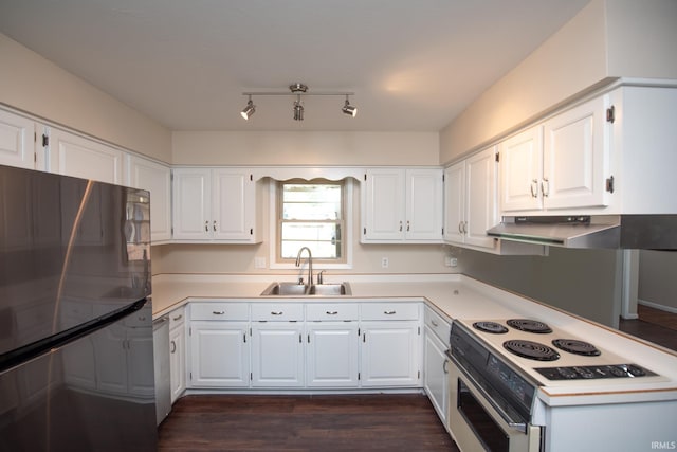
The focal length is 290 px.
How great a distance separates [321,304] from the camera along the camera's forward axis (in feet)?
8.23

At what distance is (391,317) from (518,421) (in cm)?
137

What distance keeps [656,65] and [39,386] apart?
7.80 ft

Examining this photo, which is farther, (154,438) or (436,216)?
(436,216)

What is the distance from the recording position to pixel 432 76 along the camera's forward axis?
181 centimetres

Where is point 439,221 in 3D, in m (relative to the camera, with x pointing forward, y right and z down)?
(2.91, 1.02, -0.04)

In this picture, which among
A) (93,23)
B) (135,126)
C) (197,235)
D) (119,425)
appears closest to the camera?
(119,425)

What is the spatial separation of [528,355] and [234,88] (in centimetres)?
231

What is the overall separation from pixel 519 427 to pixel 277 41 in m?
2.06

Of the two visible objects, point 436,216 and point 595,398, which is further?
point 436,216

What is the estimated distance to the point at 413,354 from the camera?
2.54 m

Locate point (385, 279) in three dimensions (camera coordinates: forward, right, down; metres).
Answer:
(3.12, 0.51, 0.58)

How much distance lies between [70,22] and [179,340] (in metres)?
2.16

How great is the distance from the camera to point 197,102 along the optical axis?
2.21 metres

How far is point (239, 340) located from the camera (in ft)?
8.23

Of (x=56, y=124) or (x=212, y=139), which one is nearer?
(x=56, y=124)

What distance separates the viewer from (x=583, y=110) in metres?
1.29

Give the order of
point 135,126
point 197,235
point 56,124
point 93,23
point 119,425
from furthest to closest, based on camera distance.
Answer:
point 197,235
point 135,126
point 56,124
point 93,23
point 119,425

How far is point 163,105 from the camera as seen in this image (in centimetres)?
226

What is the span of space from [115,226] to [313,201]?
2.22 metres

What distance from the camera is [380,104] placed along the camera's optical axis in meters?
2.23

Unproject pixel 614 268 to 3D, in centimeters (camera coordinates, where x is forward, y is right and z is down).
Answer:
(146, 139, 21)

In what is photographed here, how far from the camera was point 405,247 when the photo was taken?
315cm
